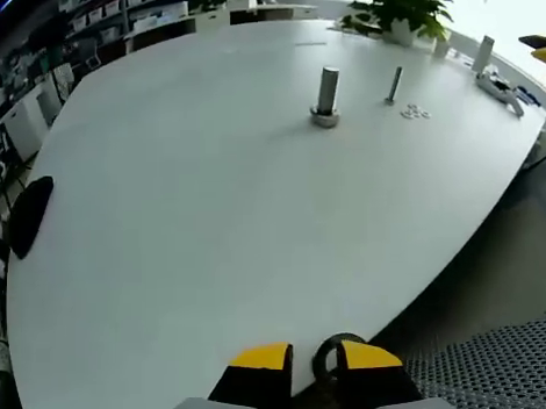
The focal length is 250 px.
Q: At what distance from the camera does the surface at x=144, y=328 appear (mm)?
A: 129
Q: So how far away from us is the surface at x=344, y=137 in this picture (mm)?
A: 251
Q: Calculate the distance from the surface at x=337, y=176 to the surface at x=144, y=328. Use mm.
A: 193
